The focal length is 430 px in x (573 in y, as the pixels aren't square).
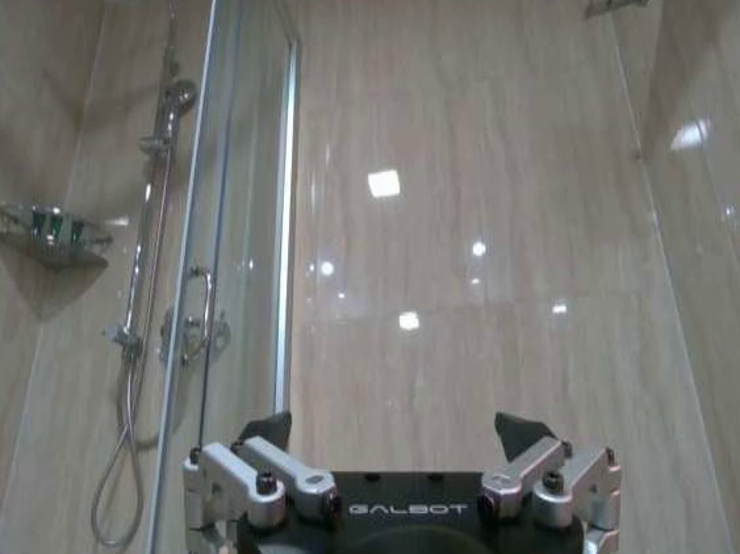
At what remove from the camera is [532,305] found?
122.1 centimetres

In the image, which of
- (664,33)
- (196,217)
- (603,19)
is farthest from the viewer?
(603,19)

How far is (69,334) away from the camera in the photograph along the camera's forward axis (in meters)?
1.414

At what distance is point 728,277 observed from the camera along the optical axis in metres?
0.957

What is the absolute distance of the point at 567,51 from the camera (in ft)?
4.714

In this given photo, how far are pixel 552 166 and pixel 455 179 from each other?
300mm

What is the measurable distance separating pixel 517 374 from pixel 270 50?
1.087 m

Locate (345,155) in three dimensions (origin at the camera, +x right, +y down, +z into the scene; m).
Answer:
(-0.086, -0.307, 1.452)

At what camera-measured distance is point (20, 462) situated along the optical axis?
1298mm

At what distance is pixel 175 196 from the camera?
150.4 centimetres

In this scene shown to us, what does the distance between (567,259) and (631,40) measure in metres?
0.571

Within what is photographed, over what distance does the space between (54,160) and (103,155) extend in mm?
153

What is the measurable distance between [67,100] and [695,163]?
205.6cm

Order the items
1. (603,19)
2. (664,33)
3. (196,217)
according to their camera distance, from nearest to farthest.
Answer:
(196,217), (664,33), (603,19)

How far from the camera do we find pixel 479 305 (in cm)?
124.6

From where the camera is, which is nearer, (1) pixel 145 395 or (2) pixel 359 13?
(1) pixel 145 395

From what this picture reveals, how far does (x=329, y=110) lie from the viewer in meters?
1.512

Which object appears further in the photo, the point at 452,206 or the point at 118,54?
the point at 118,54

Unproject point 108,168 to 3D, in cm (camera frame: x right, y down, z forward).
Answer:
(-97.7, -30.3, 159.4)

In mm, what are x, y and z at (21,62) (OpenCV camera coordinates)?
(-1179, -546, 1449)

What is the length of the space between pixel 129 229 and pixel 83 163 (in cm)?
33.4

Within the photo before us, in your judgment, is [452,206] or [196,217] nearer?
[196,217]

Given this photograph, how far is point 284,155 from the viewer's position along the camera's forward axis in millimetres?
1439
